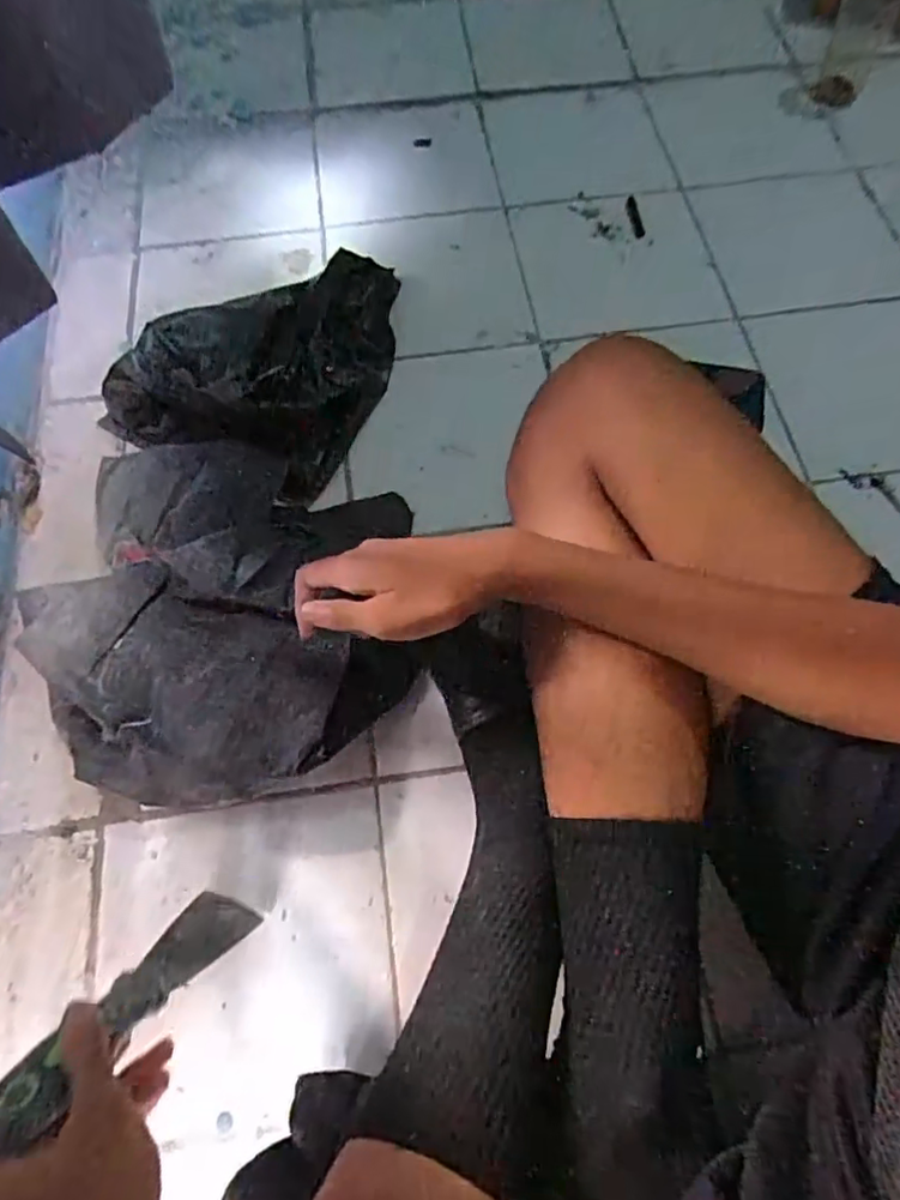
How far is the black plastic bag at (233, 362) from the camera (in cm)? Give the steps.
Edge pixels: (102, 382), (390, 380)
True size ≈ 26.0 cm
Apparent size = √((390 - 102)² + (382 - 380)²) = 288 px
Focal length ≈ 690 px
Depth = focal length × true size / apparent size = 690 × 26.0 / 288 = 62.3 cm
